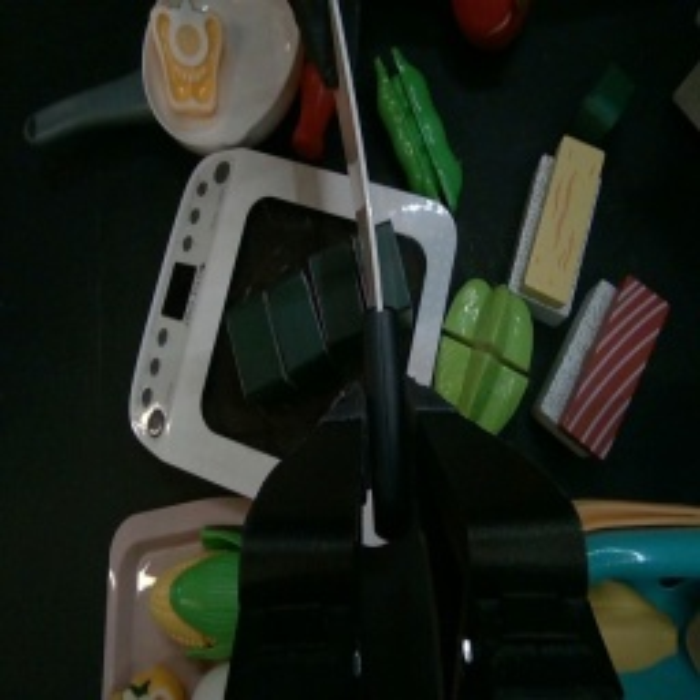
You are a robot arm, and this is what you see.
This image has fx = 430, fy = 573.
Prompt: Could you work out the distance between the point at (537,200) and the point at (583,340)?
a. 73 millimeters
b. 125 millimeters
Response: a

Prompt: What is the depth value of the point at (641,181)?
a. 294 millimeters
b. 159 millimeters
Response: a

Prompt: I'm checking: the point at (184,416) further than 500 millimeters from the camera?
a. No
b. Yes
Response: a

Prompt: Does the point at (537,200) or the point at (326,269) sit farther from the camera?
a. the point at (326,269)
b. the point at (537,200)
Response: b

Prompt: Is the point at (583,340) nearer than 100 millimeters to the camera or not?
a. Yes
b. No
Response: b

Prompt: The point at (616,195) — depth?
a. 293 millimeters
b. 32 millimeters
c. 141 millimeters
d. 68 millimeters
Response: a

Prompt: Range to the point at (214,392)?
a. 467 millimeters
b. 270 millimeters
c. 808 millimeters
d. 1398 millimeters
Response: b

